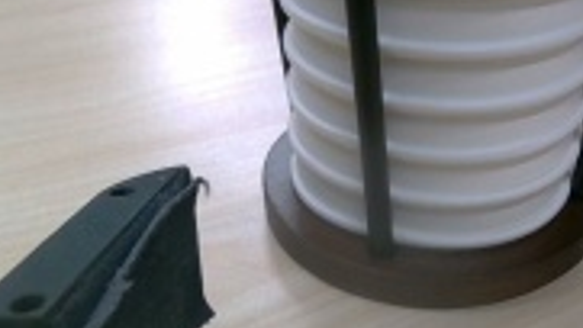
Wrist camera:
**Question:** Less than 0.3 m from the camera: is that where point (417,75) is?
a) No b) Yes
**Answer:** b

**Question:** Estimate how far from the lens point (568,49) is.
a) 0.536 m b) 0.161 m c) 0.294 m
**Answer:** b

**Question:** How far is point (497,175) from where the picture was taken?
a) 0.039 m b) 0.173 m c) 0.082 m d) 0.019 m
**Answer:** b

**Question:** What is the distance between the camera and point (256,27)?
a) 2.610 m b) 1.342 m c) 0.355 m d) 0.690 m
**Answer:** c

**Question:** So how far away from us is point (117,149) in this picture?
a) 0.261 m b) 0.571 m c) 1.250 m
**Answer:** a

